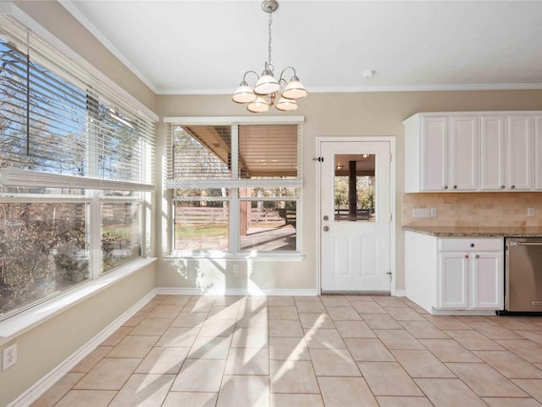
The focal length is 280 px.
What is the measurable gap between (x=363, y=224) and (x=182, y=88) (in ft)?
9.74

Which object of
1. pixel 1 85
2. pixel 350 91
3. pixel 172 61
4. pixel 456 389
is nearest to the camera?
pixel 1 85

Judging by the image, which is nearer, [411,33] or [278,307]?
[411,33]

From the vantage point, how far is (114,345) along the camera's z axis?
234 centimetres

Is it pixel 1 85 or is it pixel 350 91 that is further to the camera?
pixel 350 91

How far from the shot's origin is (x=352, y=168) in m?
3.71

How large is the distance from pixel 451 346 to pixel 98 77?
12.5ft

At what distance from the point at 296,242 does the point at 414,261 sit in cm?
146

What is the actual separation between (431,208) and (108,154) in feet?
12.4

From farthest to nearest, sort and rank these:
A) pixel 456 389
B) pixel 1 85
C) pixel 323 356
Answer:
1. pixel 323 356
2. pixel 456 389
3. pixel 1 85

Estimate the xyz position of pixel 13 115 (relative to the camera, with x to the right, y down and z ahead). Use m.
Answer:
(-1.53, -0.52, 1.58)

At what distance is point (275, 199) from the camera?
3.68 metres

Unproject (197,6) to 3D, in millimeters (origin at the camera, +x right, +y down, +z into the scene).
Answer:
(-560, -1497, 2082)

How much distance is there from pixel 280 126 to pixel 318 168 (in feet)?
2.47

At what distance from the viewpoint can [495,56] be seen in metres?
2.93

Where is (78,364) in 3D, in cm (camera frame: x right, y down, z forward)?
(-148, 123, 206)

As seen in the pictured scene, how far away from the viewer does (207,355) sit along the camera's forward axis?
223 cm

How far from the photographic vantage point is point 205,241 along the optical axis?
12.3 ft

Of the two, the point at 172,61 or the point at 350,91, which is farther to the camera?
the point at 350,91

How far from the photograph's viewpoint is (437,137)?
335cm

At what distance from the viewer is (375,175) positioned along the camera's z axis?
3711 millimetres

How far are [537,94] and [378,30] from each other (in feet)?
9.00

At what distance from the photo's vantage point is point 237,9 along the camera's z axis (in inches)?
83.6
